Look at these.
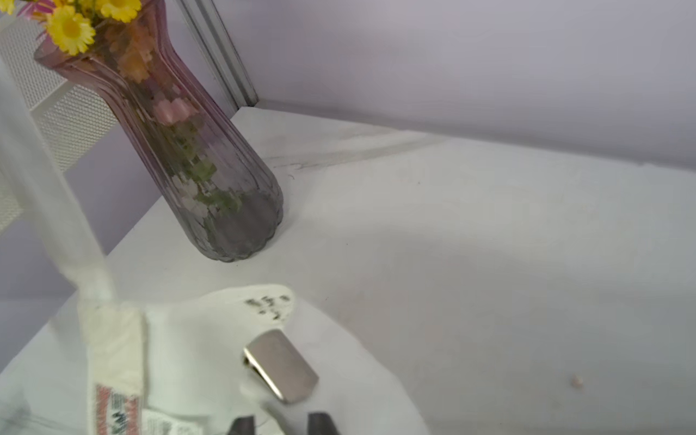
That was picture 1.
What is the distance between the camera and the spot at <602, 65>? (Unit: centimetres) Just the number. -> 29.5
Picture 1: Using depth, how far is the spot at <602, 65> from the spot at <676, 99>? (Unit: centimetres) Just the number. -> 4.8
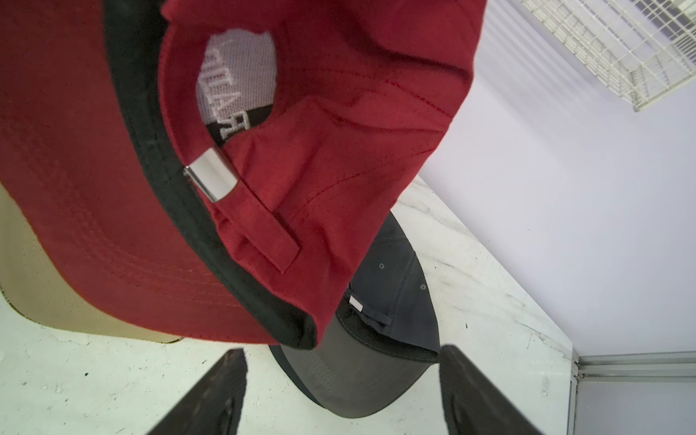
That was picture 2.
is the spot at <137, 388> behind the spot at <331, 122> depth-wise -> yep
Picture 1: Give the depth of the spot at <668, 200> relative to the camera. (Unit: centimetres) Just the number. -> 28.0
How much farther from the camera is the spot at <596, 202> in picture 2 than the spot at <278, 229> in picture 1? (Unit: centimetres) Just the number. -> 8.0
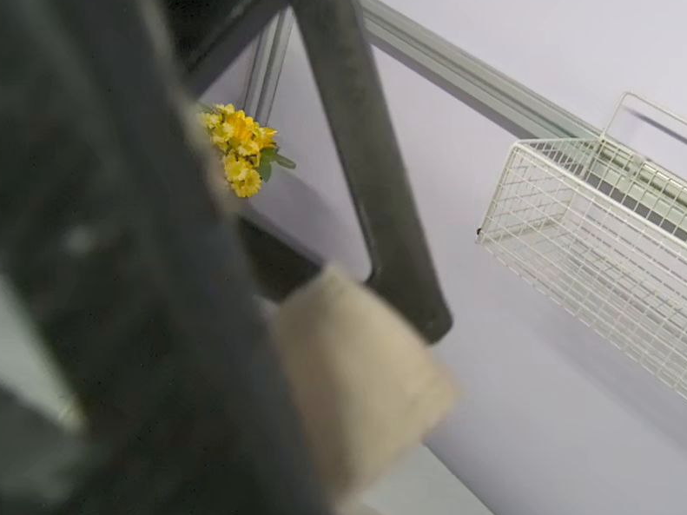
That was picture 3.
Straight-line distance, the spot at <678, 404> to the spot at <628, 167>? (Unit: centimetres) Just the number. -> 21.3
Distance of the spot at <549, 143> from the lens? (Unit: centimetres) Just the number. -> 54.5
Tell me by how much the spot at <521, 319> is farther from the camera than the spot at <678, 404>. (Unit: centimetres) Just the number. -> 11.4
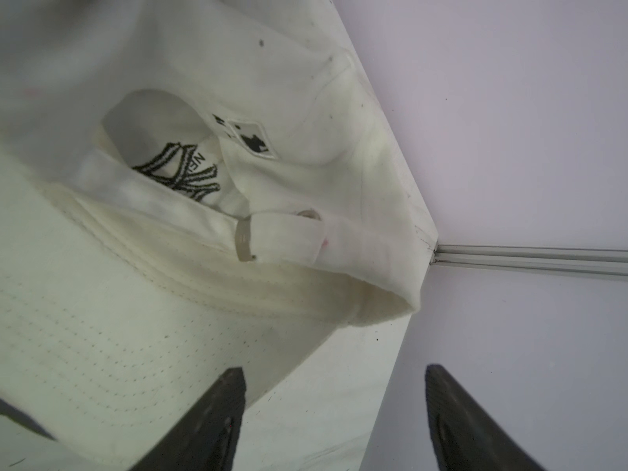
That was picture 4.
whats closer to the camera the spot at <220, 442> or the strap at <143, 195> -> spot at <220, 442>
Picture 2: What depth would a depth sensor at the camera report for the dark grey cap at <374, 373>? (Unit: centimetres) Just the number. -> 30.8
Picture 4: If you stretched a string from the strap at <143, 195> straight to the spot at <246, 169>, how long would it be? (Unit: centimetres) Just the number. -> 4.8
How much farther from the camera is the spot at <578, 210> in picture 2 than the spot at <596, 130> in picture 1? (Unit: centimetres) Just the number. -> 12.4
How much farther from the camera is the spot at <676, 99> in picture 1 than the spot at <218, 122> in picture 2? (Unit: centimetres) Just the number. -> 17.7
